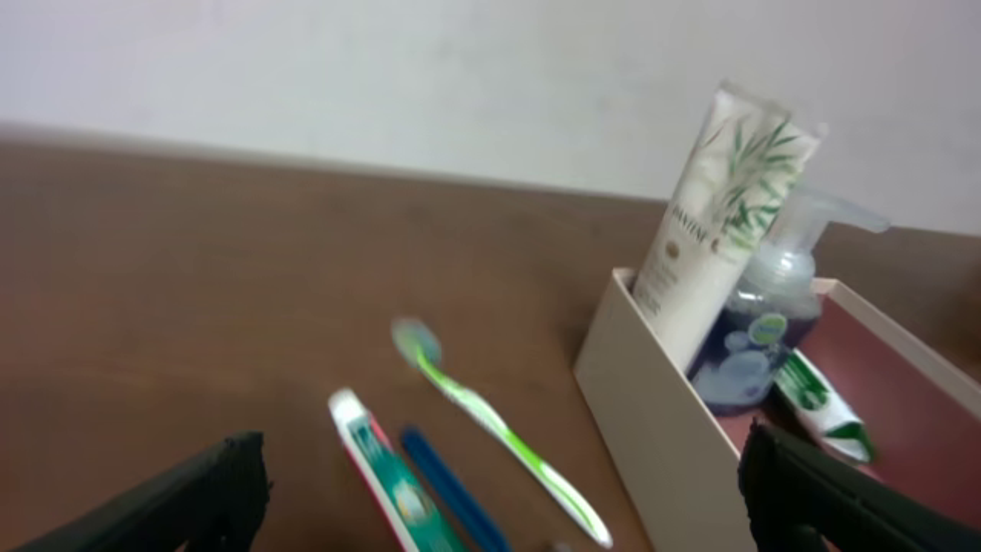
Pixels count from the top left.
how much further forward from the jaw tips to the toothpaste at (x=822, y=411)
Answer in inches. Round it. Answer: Looks like 7 in.
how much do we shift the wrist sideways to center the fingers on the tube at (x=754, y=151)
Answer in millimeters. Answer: Approximately 122 mm to the right.
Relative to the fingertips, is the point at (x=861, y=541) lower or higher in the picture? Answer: In the picture, the point at (x=861, y=541) appears lower than the fingertips.
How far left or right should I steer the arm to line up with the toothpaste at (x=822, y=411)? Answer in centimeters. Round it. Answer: 21 cm to the right, more or less.
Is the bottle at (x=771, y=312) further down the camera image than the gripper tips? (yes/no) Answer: No.
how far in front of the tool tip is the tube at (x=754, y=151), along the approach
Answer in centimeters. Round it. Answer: Around 16 cm forward.
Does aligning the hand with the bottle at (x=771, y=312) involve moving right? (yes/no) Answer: yes
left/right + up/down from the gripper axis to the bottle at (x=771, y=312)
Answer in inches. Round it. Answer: Shift 7 in to the right and 3 in down.
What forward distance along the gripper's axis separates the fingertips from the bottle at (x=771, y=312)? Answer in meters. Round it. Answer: Roughly 0.19 m ahead of the tips.
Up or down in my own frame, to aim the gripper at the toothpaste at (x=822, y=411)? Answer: It's down in the gripper's frame.
